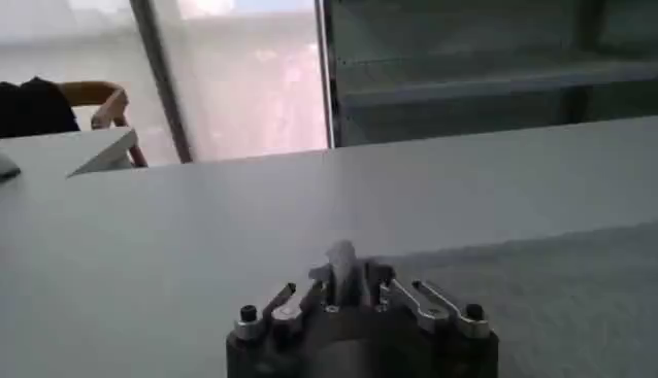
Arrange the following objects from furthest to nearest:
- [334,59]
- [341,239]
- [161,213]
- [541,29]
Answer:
[541,29] > [334,59] > [161,213] > [341,239]

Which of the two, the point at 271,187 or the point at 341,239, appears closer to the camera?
the point at 341,239

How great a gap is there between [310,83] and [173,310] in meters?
1.370

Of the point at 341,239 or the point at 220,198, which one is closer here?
the point at 341,239

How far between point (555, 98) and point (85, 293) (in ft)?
5.134

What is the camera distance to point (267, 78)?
1.465m

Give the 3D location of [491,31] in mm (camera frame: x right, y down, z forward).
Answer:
(582, -565, 1214)

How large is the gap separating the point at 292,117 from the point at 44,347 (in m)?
1.424

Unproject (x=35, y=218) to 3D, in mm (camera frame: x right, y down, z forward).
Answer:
(-263, 27, 303)

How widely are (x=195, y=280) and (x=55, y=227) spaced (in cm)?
16.5

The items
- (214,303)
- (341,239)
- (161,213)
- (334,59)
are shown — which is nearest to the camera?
(214,303)

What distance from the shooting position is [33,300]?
0.216m

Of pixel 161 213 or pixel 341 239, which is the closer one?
pixel 341 239

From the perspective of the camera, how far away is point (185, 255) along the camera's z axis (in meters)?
0.242

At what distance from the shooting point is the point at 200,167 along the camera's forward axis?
1.208 feet

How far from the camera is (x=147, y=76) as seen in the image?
1.491 m

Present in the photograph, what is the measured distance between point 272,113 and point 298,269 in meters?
1.401

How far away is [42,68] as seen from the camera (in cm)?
146.3

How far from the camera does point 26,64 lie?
4.773 feet

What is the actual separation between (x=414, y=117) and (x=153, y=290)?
1.252m

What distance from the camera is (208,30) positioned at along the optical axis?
4.539ft

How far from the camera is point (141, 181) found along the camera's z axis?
351 mm

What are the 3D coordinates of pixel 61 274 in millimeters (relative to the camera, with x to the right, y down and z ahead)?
(-187, 60, 235)
